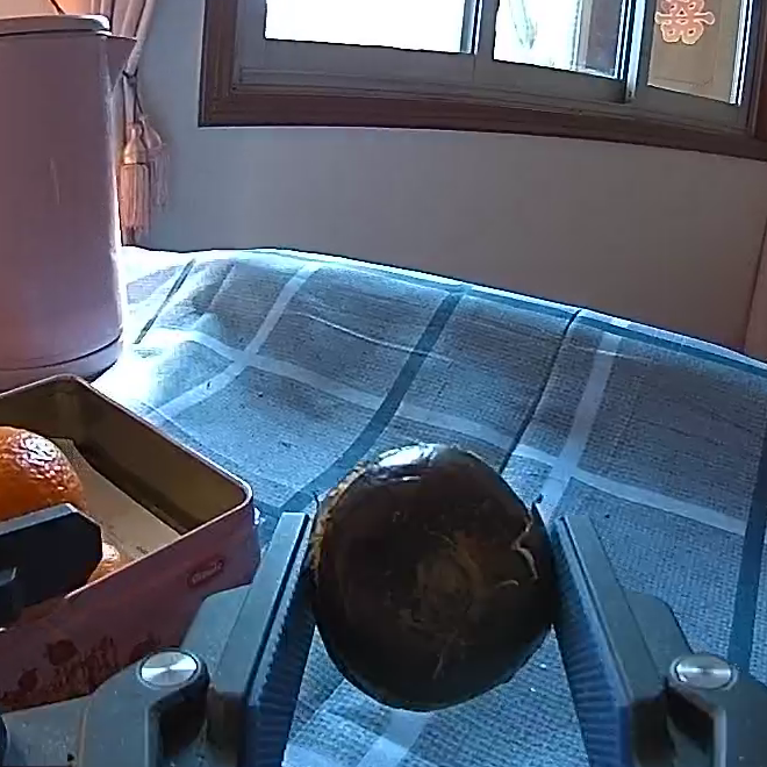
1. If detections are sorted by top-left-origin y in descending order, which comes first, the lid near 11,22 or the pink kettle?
the pink kettle
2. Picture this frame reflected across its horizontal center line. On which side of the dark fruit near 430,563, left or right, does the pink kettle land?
left
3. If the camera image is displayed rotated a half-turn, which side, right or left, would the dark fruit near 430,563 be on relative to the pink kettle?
left
